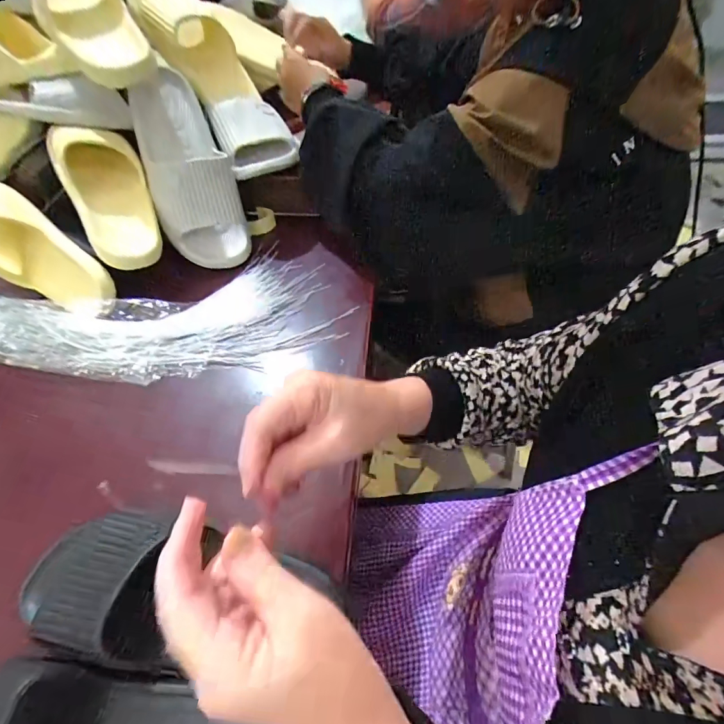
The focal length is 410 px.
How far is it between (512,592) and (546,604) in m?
0.04

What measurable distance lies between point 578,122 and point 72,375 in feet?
2.17

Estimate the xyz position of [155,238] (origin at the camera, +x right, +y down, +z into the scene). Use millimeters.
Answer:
(-278, -167, 553)

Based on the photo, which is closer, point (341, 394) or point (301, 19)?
point (341, 394)

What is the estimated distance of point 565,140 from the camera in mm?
496

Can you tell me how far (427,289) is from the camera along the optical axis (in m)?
0.72

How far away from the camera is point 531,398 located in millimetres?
369

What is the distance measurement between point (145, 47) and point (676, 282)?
61.8 cm

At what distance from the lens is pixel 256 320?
1.790ft

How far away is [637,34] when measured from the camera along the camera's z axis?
0.44 m

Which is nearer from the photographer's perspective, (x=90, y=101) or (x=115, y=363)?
(x=115, y=363)

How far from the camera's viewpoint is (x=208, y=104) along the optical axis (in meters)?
0.63

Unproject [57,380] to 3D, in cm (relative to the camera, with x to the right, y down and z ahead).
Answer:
(-36.0, 2.2, 48.7)

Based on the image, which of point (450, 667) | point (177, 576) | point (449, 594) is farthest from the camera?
point (449, 594)

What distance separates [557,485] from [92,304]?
0.56 metres

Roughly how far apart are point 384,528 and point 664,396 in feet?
1.52

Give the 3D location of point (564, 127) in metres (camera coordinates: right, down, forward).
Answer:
(0.232, -0.269, 0.472)

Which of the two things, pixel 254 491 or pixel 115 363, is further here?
pixel 115 363

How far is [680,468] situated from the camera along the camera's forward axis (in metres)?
0.17

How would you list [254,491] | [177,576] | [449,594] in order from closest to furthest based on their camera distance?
1. [177,576]
2. [254,491]
3. [449,594]

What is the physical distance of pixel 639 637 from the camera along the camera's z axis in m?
0.19

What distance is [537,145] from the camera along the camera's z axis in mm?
478
